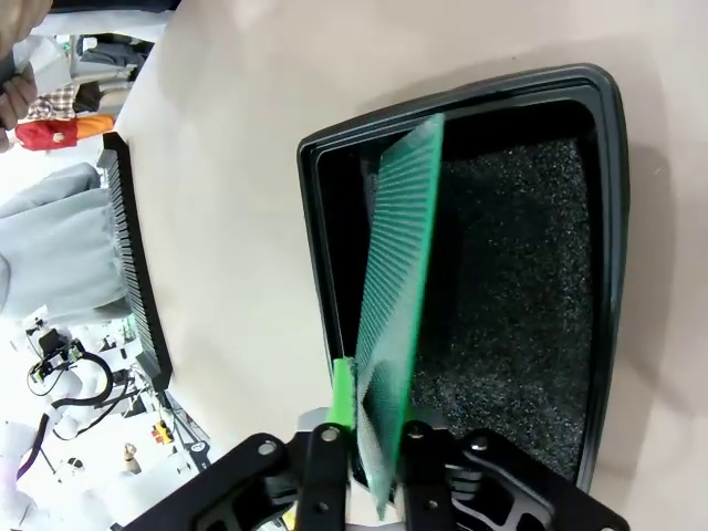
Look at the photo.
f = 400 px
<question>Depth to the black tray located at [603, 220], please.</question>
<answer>9.0 centimetres</answer>
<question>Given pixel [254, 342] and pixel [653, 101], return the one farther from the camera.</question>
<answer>pixel [254, 342]</answer>
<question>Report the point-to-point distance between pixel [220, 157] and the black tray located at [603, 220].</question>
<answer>30.1 centimetres</answer>
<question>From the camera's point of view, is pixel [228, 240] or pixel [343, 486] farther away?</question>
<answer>pixel [228, 240]</answer>
